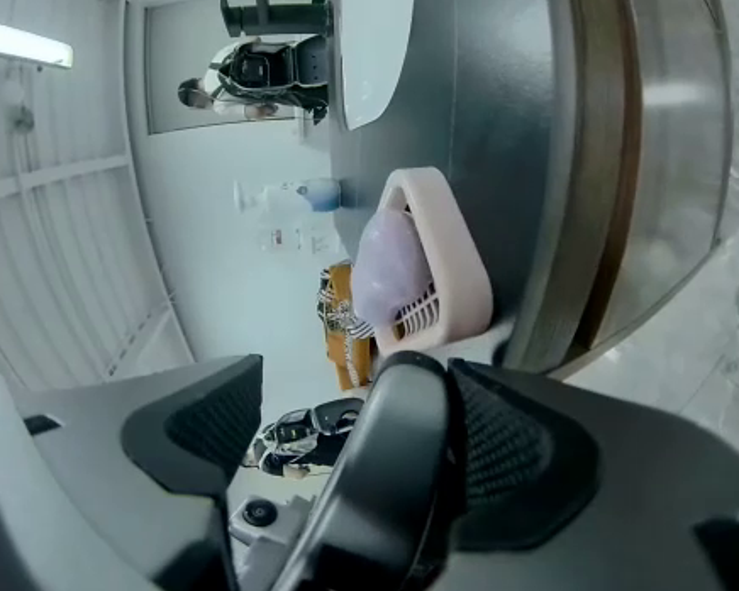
(1) Find the distance between pixel (231, 134) and the camera. Use feet.
Solution: 6.9
(2) What's the 3D distance pixel (231, 134) to pixel (180, 319)? Use feet.
Solution: 8.4
(3) distance from pixel (233, 161) to pixel (166, 46)? Use feet.
Solution: 5.2
(4) Let me know the depth of pixel (266, 127). Use feet.
Solution: 7.1
(5) what depth is pixel (229, 293) at
Use feet.
Solution: 10.1
(6) Say the depth of pixel (180, 319). Use feet.
Solution: 10.1
